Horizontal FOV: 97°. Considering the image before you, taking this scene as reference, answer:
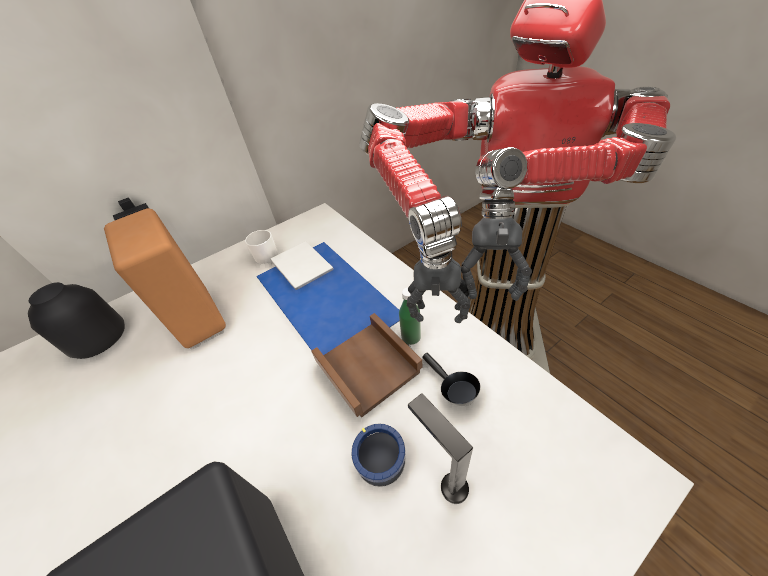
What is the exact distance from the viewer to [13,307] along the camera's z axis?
134.9 centimetres

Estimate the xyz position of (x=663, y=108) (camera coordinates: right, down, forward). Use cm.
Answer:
(67.9, -43.6, 83.2)

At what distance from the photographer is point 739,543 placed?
123.9cm

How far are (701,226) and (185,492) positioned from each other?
8.547 ft

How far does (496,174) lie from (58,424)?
1.29 meters

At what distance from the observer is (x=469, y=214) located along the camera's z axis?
2.82m

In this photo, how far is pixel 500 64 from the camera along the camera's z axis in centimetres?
222.3

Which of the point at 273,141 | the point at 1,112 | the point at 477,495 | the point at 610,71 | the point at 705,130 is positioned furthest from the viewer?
the point at 610,71

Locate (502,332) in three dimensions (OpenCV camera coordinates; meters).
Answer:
(0.534, 0.200, 1.544)

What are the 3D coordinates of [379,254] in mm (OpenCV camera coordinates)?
(-17, -130, 1326)

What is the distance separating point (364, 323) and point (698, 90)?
200.8 centimetres

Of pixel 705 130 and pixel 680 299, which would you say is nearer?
pixel 705 130

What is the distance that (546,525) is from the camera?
0.69m

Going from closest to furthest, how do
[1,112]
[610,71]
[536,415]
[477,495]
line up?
[477,495], [536,415], [1,112], [610,71]

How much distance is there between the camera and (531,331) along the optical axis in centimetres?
155.6

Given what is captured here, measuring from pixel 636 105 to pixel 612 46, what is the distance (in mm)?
1446

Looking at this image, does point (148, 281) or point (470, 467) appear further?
point (148, 281)

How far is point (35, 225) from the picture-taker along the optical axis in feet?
3.98

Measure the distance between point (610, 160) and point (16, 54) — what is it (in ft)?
5.20

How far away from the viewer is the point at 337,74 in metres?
1.63

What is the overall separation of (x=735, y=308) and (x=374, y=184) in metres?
2.19

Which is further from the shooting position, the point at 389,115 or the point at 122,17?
the point at 122,17

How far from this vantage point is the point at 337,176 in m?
1.93
